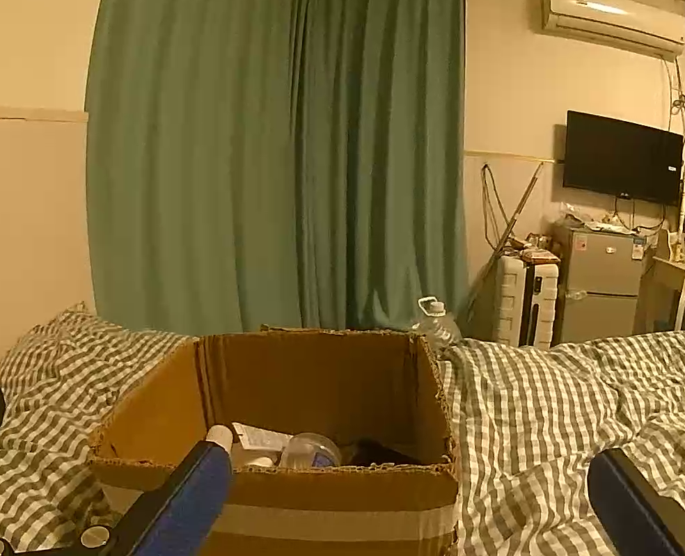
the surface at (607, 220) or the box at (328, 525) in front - the box at (328, 525)
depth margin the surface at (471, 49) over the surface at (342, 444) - 160.8 centimetres
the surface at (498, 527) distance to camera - 32.1 centimetres
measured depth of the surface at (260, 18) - 175.3 centimetres
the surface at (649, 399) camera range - 48.2 centimetres
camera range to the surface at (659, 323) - 186.0 centimetres
